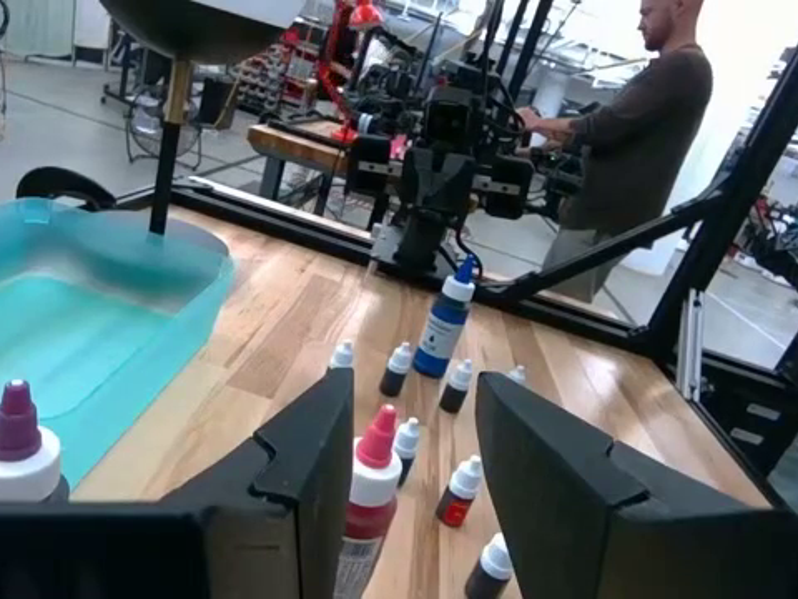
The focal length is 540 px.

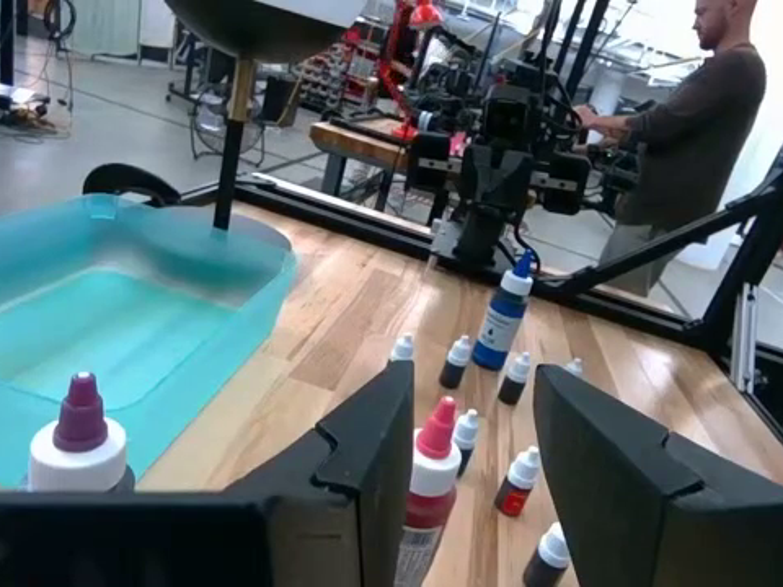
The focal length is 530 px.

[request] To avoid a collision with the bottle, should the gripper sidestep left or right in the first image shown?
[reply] Right
